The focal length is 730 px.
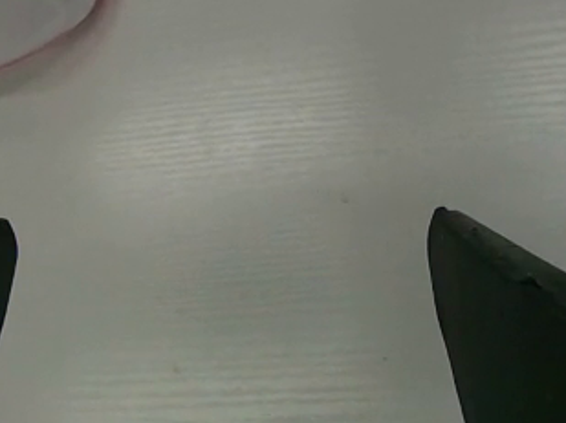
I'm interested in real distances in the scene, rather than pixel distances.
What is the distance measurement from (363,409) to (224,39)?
0.164 m

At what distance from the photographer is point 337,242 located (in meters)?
0.300

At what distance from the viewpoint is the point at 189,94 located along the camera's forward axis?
0.315m

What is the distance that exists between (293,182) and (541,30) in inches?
4.44

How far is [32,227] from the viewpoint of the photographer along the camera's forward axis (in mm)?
344

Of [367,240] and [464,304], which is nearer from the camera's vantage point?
[464,304]

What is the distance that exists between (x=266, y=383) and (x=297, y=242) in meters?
0.061

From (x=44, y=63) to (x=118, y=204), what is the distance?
3.06 inches

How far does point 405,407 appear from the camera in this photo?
29.7cm

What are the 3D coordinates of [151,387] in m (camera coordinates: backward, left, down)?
(-0.330, 0.059, 0.078)

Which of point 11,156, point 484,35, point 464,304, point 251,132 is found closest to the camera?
point 464,304

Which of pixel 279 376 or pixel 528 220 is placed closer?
pixel 528 220

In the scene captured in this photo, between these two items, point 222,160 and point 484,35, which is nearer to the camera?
point 484,35

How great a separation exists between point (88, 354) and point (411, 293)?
0.151 meters

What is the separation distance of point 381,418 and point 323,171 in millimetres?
101

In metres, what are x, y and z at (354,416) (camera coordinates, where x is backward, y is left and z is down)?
(-0.303, -0.028, 0.082)

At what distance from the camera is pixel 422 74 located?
28.5 cm

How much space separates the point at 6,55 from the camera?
0.308 metres

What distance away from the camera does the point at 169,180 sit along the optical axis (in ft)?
1.051

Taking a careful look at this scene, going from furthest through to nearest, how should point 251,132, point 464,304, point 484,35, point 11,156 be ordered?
1. point 11,156
2. point 251,132
3. point 484,35
4. point 464,304

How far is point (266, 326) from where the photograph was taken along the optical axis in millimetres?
312

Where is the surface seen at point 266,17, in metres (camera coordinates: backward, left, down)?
(-0.302, 0.007, -0.083)

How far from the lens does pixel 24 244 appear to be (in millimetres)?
346
